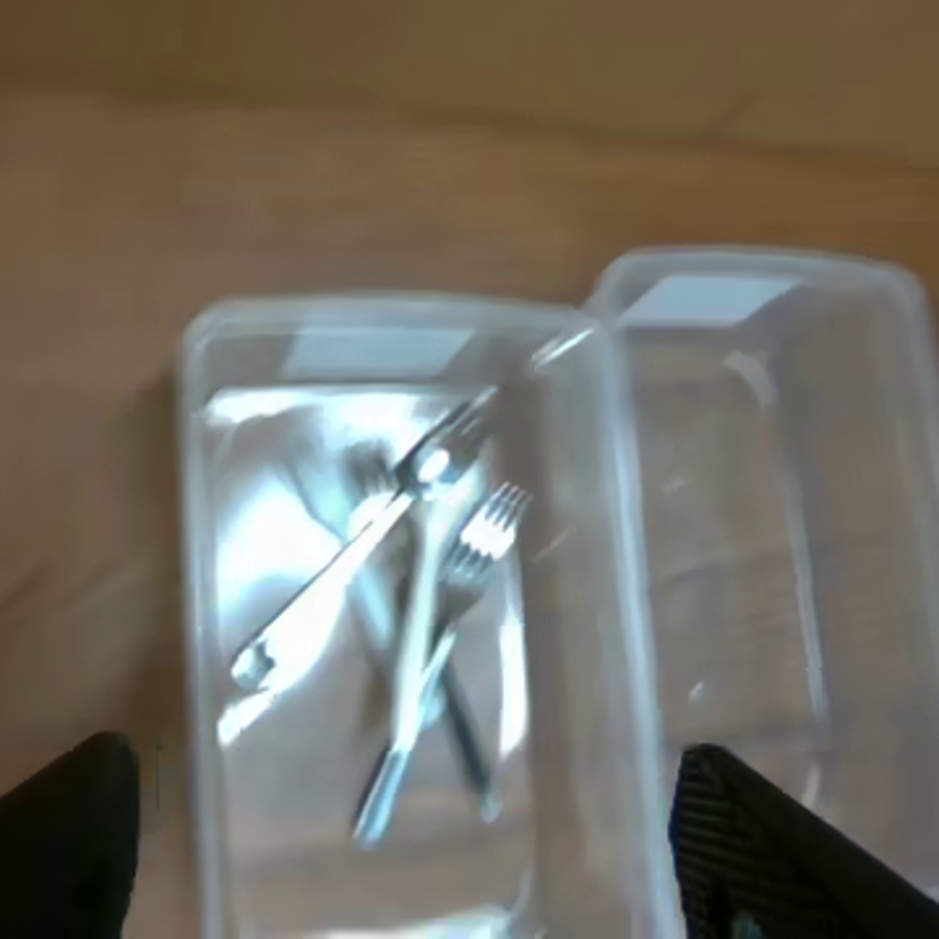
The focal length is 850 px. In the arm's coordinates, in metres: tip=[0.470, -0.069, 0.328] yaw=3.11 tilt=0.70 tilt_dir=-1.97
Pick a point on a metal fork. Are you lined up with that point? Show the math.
Metal fork: at (486, 543)
Spot straight below the gripper: (206, 665)
Offset right in the image ≈ 0.145 m
Offset up in the image ≈ 0.066 m
Image right, in the arm's axes = (cos(yaw), sin(yaw)) = (cos(3.11), sin(3.11)) = (-1.000, 0.032)
Image up, in the arm's axes = (-sin(yaw), cos(yaw)) = (-0.032, -1.000)
Move = offset right × image right + offset up × image up = 0.145 × (-1.000, 0.032) + 0.066 × (-0.032, -1.000) = (-0.147, -0.061) m
Target = tip + move = (0.470, -0.069) + (-0.147, -0.061) = (0.323, -0.130) m
Length of the move = √((-0.147)² + (-0.061)²) = 0.159 m
Lined up (within 0.02 m)? 0.159 ≥ 0.02, so no
